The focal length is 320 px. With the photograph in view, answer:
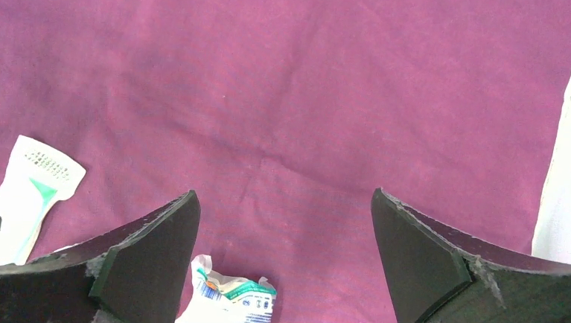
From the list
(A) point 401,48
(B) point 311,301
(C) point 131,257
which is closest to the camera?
(C) point 131,257

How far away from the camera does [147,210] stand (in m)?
0.260

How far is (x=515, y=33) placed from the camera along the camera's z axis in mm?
283

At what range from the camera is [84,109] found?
26.5 centimetres

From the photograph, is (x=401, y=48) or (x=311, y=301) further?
(x=401, y=48)

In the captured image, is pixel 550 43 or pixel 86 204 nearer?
pixel 86 204

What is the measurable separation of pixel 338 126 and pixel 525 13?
201mm

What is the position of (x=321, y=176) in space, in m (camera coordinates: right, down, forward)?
(0.030, 0.012, 0.267)

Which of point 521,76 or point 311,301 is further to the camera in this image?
point 521,76

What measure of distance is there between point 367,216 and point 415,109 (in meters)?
0.101

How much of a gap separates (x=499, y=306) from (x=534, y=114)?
11.40 inches

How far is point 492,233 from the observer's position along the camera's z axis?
268 mm

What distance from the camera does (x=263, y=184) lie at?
0.265 m

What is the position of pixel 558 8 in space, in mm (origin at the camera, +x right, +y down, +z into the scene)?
(247, -138, 287)

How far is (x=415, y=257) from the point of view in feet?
0.323

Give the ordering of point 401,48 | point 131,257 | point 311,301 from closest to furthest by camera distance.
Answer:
point 131,257
point 311,301
point 401,48

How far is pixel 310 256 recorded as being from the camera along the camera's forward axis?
0.857 ft

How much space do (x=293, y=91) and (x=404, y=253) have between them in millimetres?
190

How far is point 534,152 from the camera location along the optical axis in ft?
0.902

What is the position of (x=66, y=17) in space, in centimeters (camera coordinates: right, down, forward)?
(-18.5, -12.2, 27.1)

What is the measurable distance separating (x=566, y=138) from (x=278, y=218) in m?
0.262

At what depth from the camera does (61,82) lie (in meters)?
0.267

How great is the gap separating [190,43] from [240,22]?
0.151 ft
